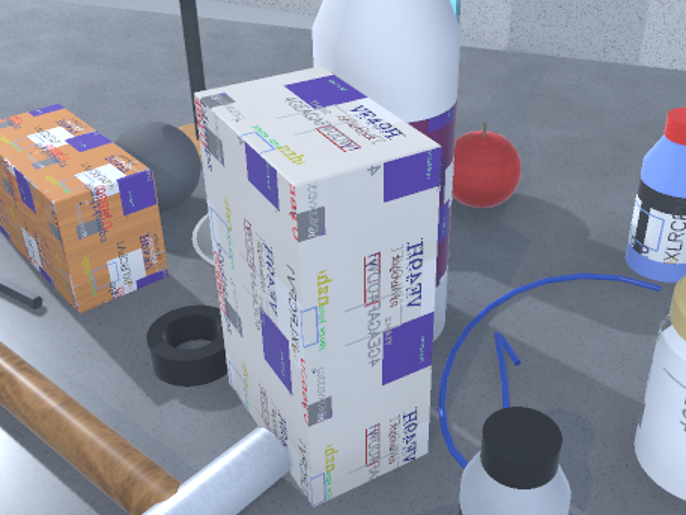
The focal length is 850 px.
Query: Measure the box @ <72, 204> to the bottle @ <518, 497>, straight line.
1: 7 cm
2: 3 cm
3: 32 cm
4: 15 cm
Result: 3
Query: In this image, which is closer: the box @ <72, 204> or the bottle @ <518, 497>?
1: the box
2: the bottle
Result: 2
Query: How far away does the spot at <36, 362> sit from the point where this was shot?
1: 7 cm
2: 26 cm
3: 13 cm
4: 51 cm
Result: 4
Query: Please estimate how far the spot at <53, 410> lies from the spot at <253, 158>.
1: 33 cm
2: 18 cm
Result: 2
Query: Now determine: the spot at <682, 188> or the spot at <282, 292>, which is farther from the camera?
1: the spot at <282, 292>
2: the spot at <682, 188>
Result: 2
